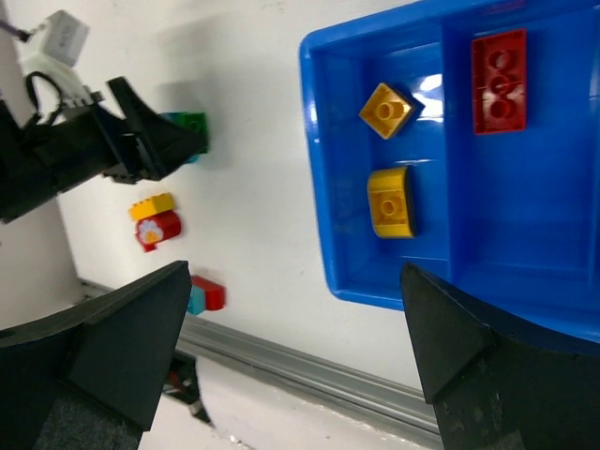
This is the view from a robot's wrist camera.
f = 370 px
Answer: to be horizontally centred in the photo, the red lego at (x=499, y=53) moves left.
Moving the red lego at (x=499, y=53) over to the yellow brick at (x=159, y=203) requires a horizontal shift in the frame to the left.
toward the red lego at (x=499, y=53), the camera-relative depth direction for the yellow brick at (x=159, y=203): closer
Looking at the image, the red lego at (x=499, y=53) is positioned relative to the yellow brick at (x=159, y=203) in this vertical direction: up.
